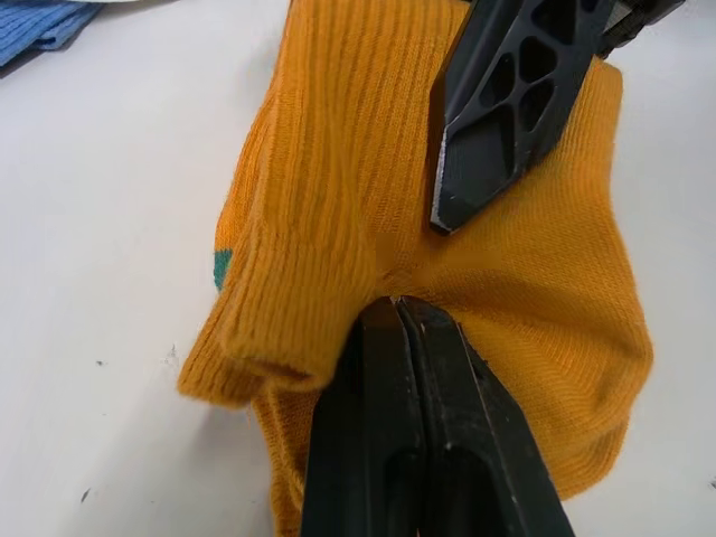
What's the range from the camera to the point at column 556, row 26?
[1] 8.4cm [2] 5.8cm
1
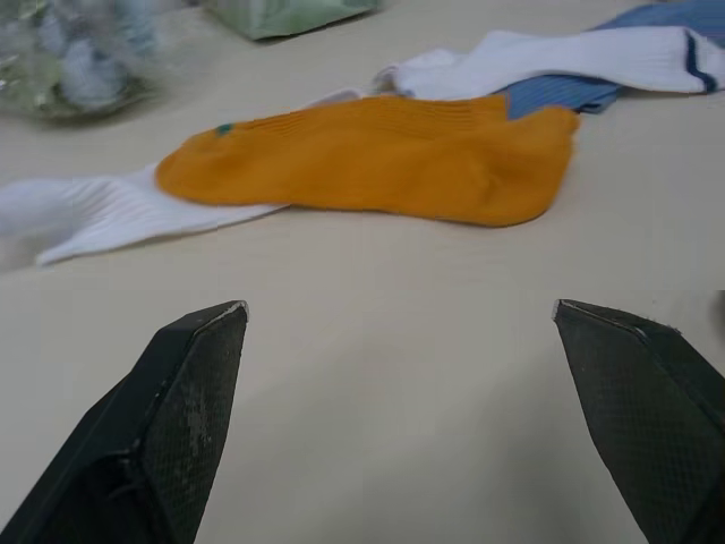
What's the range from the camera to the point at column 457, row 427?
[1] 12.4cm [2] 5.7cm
1
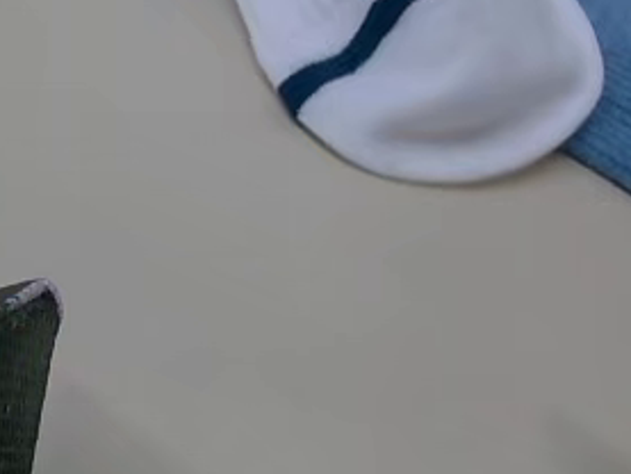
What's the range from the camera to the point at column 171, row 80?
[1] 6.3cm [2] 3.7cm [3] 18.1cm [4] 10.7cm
3
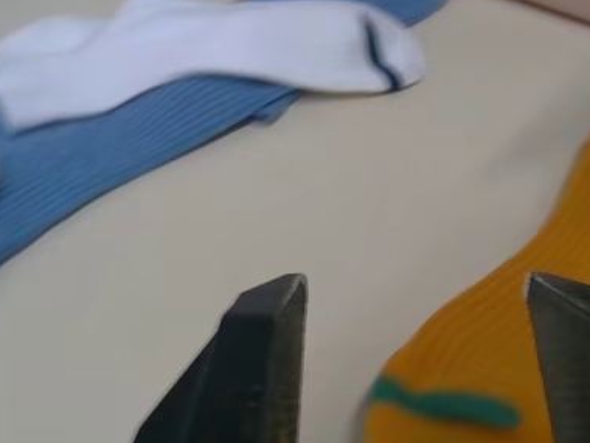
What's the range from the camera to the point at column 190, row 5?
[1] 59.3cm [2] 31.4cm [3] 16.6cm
2
